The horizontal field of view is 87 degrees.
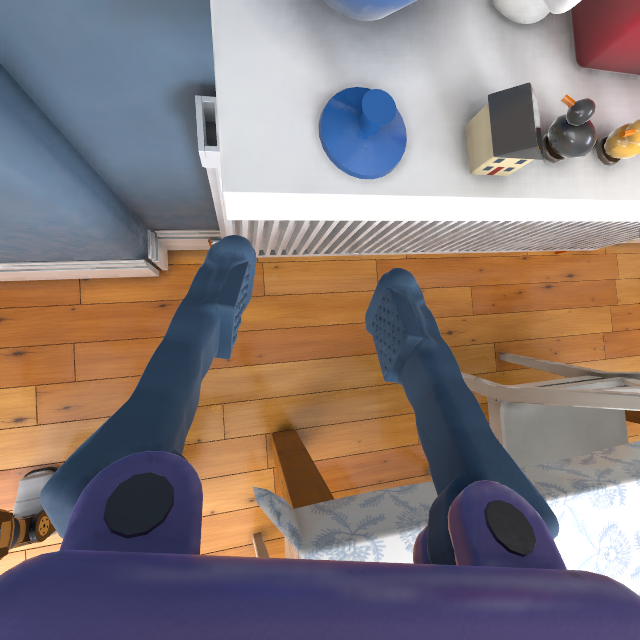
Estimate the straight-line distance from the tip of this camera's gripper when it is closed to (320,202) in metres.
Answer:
0.135

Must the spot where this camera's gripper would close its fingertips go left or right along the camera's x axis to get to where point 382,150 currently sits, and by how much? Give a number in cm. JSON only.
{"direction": "right", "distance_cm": 4.7}

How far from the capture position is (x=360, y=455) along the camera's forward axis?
1.282m

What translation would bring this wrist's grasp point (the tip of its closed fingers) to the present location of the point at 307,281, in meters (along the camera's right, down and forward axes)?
(-0.045, -0.133, 1.137)

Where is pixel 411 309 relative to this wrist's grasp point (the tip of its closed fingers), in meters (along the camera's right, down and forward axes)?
(0.034, 0.010, -0.018)

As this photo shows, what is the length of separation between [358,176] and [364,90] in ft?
0.207

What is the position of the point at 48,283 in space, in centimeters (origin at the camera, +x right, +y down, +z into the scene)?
(-87.9, -11.8, 108.1)

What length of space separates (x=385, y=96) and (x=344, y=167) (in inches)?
1.94

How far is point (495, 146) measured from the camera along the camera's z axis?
0.768ft

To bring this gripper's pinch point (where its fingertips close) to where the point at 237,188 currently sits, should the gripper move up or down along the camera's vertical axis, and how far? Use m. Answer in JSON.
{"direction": "up", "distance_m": 0.075}

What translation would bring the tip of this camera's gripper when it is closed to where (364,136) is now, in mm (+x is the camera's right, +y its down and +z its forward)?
(33, -115, 99)

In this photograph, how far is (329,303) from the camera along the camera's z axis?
1287 mm

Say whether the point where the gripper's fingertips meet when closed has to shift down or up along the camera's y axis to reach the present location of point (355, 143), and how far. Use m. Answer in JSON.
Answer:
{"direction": "up", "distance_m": 0.110}

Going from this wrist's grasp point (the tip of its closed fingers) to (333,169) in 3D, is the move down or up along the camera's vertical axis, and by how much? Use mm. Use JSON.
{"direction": "up", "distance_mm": 95}

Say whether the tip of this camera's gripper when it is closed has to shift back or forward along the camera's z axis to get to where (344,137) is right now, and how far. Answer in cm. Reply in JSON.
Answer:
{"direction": "forward", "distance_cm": 9.9}

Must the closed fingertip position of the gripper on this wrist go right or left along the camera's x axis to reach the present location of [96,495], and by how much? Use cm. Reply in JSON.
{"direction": "left", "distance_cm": 3.1}

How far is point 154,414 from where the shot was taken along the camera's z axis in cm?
6.5

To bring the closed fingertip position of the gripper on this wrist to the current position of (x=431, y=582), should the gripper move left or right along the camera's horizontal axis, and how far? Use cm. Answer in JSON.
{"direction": "right", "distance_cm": 1.6}

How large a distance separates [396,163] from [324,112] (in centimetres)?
6.3

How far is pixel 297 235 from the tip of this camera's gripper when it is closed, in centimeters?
72.8
